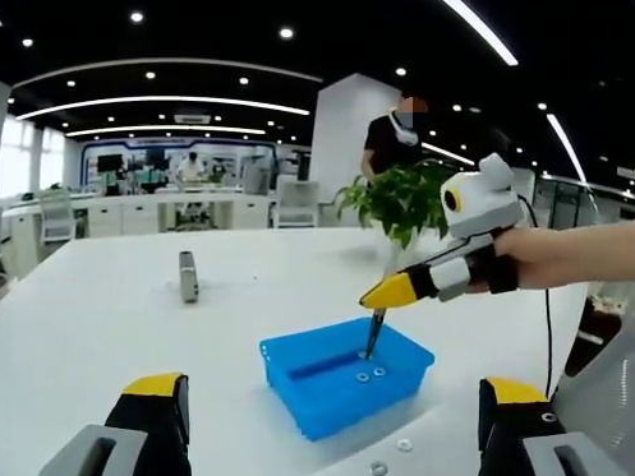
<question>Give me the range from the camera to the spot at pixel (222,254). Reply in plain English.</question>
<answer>The z-distance from the camera to the spot at pixel (222,254) is 765 mm.</answer>
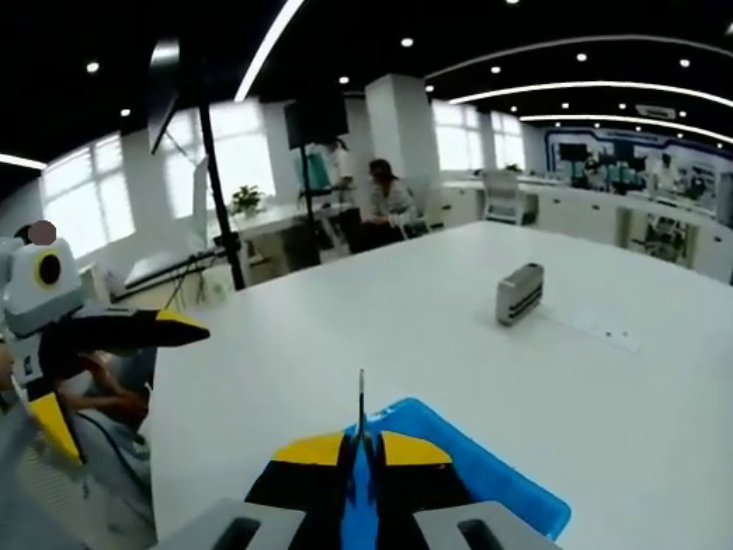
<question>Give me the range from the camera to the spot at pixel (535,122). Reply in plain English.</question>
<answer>The z-distance from the camera to the spot at pixel (535,122) is 5801 mm.</answer>
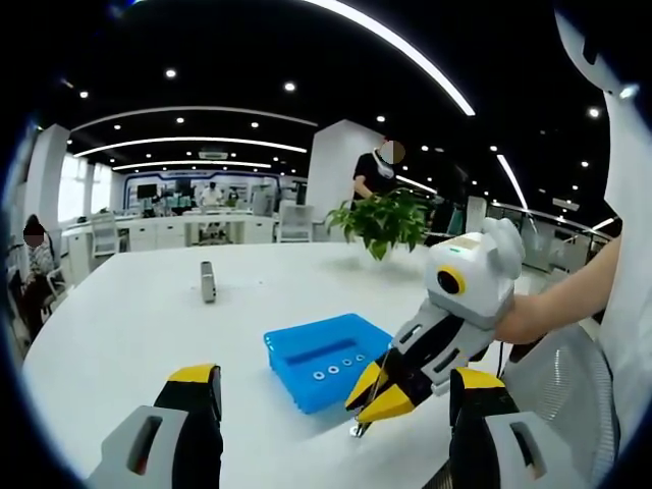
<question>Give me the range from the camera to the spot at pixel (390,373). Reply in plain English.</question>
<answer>The z-distance from the camera to the spot at pixel (390,373) is 162 mm.</answer>
